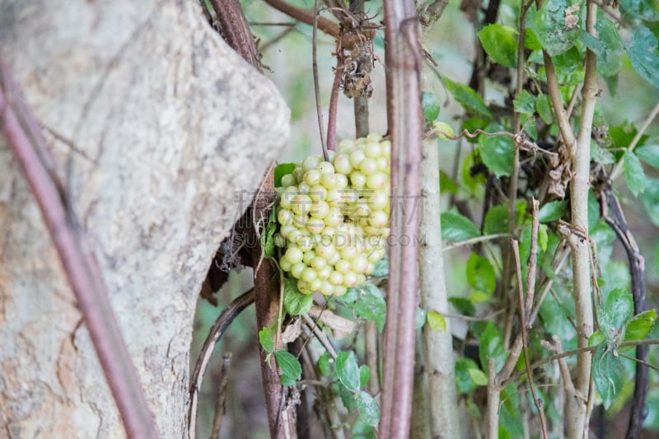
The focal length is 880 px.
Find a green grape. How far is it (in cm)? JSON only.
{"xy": [336, 216], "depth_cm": 55.5}
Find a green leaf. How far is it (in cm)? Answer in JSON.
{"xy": [607, 374], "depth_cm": 61.6}
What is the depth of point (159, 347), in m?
0.51
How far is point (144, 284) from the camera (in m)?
0.48
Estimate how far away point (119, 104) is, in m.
0.44
